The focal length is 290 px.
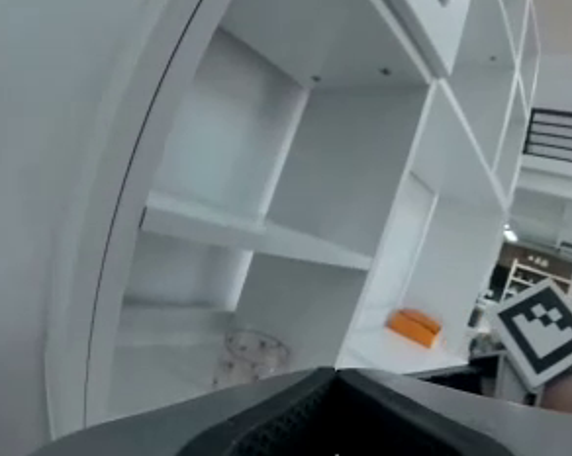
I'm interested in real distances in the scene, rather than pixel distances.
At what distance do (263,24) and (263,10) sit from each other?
2.9 centimetres

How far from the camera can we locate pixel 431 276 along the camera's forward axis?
0.917 m

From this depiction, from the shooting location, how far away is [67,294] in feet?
0.489

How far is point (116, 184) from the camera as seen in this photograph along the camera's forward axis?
0.495ft

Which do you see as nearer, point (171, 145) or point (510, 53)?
point (171, 145)

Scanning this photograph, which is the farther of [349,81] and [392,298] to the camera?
[392,298]

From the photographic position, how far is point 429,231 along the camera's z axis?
95.3 centimetres

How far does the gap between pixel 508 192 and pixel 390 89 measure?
70.0 centimetres

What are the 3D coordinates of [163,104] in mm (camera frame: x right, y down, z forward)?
(-69, -68, 154)

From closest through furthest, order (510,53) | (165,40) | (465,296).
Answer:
1. (165,40)
2. (510,53)
3. (465,296)

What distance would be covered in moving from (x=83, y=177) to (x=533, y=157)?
4.631m

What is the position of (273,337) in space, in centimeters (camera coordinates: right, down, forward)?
(-2.1, 16.3, 42.6)

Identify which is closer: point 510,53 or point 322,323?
point 322,323

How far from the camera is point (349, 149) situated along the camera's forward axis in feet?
1.281

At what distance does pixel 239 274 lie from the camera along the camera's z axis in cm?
52.5

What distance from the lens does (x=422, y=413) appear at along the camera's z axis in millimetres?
65

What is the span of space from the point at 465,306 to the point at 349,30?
34.61 inches

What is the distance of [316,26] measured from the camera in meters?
0.293

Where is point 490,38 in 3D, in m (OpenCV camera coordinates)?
(0.462, -0.451, 0.516)

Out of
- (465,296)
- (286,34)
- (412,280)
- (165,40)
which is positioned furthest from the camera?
(412,280)

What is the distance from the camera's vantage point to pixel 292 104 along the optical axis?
49.0 centimetres

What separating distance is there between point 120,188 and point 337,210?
0.926 ft

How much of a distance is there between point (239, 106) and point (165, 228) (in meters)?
0.318
